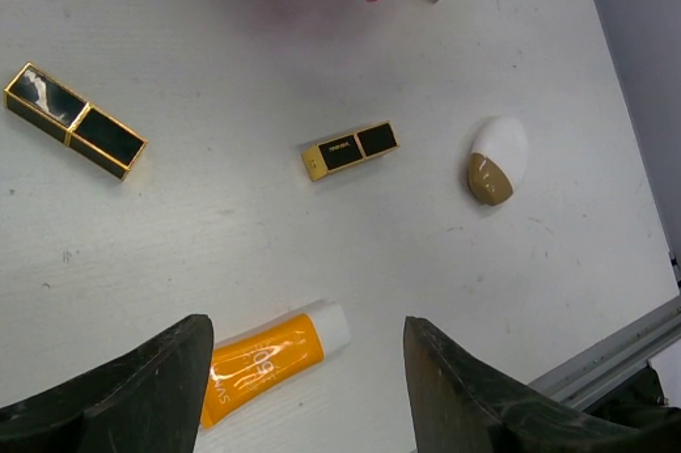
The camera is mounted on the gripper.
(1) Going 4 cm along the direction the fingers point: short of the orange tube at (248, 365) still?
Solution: Yes.
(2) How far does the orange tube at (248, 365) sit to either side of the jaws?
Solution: Left: 4.3 cm.
